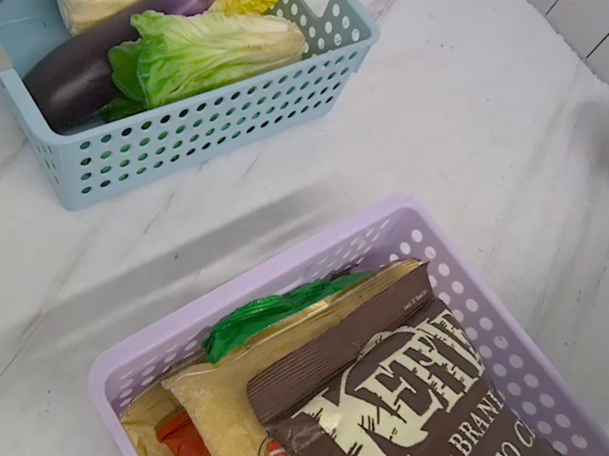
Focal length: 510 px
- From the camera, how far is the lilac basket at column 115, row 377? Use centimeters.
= 25.2
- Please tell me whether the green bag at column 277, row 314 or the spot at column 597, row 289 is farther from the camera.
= spot at column 597, row 289
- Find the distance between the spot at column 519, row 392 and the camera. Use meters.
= 0.362
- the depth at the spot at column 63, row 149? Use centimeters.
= 31.2
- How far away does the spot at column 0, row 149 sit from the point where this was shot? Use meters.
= 0.376
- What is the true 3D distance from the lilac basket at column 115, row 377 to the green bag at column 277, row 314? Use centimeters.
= 10.9
